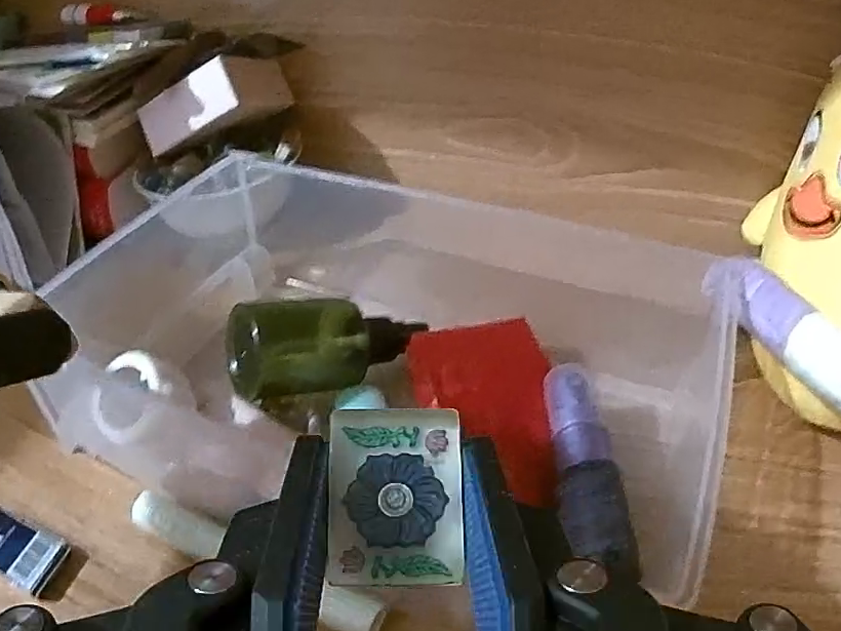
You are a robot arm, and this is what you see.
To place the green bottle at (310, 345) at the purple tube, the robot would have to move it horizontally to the right in the image.
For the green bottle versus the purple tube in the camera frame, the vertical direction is up.
